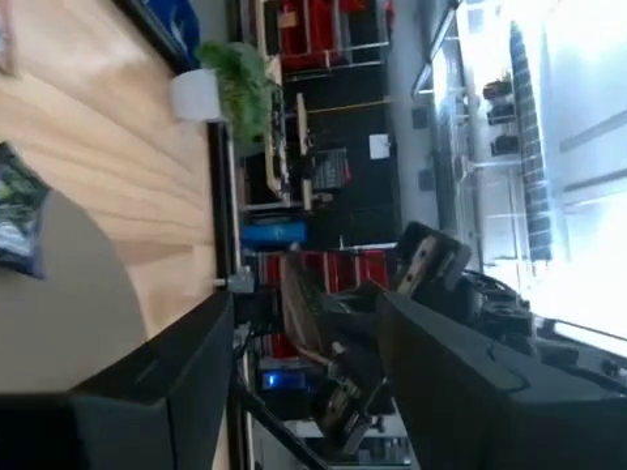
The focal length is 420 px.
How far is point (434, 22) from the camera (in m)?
4.725
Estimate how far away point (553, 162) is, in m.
3.469
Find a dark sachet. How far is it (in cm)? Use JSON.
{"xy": [13, 193], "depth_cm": 26.3}
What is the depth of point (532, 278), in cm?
366.6
